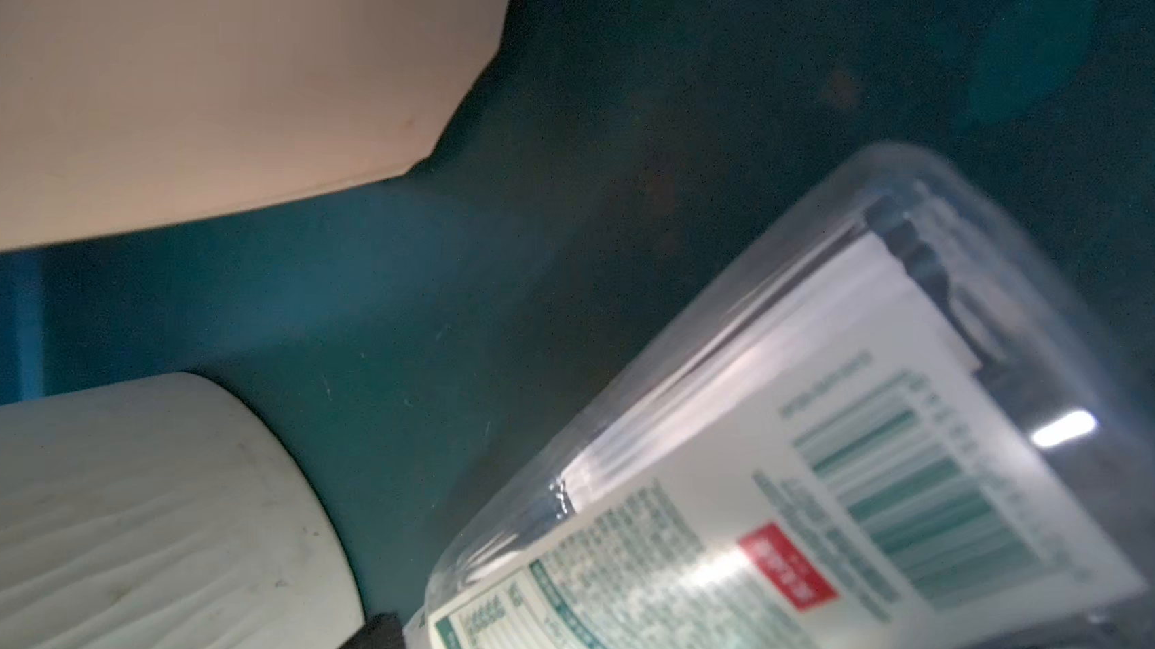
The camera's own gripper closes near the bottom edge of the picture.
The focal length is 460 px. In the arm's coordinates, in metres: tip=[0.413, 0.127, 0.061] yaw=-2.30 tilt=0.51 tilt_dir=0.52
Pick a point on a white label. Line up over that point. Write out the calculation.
White label: pixel (688, 625)
Spot straight below the gripper: (607, 633)
Gap right in the image: about 0.019 m
Gap up in the image: about 0.019 m
Image right, in the arm's axes = (cos(yaw), sin(yaw)) = (cos(-2.30), sin(-2.30)) = (-0.666, -0.746)
Image up, in the arm's axes = (-sin(yaw), cos(yaw)) = (0.746, -0.666)
Move = gap right * image right + gap up * image up = 0.019 * (-0.666, -0.746) + 0.019 * (0.746, -0.666) = (0.002, -0.027) m
Target = tip + move = (0.413, 0.127) + (0.002, -0.027) = (0.415, 0.100) m
Length of the move = sqrt(0.002^2 + (-0.027)^2) = 0.027 m
Lined up to begin with (within 0.02 m)? 0.027 >= 0.02, so no
